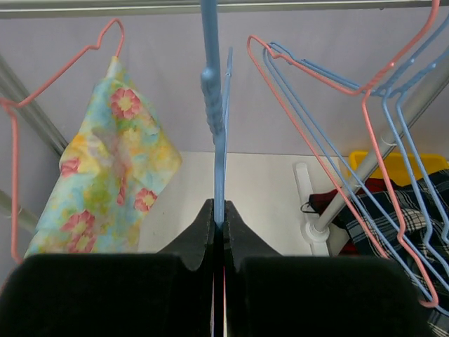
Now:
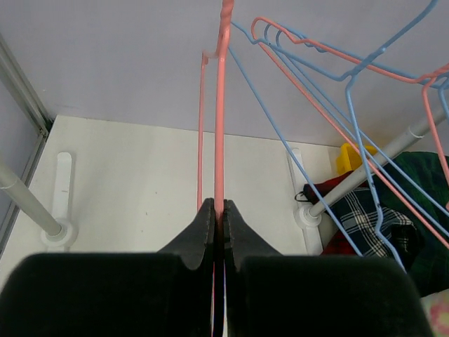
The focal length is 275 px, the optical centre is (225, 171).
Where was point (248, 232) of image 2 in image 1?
on the gripper
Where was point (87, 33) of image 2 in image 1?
[89, 75]
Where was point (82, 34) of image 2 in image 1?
[86, 77]
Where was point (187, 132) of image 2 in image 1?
[194, 153]
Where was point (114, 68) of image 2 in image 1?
hidden
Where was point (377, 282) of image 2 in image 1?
on the gripper
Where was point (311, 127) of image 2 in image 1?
[315, 138]
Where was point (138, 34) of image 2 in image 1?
[132, 71]
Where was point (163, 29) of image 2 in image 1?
[153, 64]
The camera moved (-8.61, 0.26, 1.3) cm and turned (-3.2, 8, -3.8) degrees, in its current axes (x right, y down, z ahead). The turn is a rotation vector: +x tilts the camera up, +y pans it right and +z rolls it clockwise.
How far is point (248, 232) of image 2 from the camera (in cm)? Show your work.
Match in image 1: it moves with the camera, so can't triangulate
Depth by eye ≈ 9.9 cm
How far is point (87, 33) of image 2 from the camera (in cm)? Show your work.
Match in image 1: (89, 75)
Lens distortion: small
Corrected for the turn = (89, 75) rotated by (3.2, -8, 3.8) degrees = (41, 37)
Disparity in x = 41 - 87 = -46 px
Pixels from centre = 41 - 225 = -184 px
Depth = (focal length * move right - pixels from centre * move ahead) / disparity = (275 * (-8.61) - (-184) * 1.3) / (-46) = (-2367.75 - (-239.2)) / (-46) = -2128.55 / (-46) = 46.3 cm
